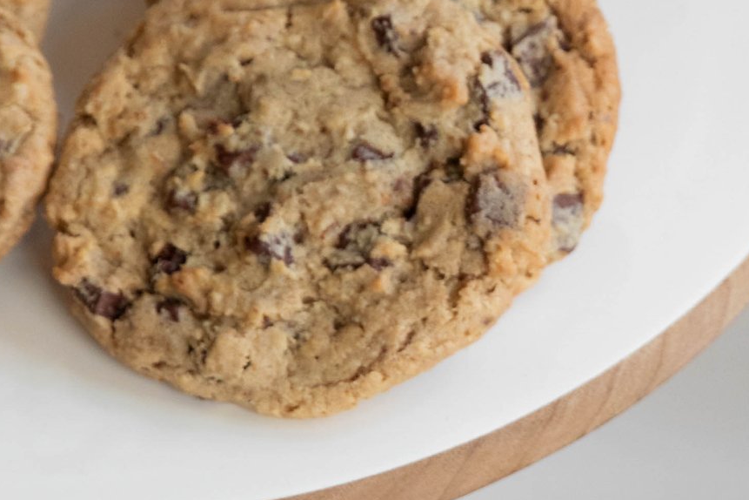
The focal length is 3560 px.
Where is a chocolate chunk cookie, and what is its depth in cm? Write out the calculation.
Position in the image: (297, 187)
Endpoints: (58, 274), (525, 100)
Apparent size = √((525 − 58)² + (274 − 100)²) = 498 px
True size ≈ 8.3 cm
Distance from the camera = focal length × true size / apparent size = 3560 × 8.3 / 498 = 59.3 cm
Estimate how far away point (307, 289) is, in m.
0.591
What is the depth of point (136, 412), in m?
0.595
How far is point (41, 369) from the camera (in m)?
0.600
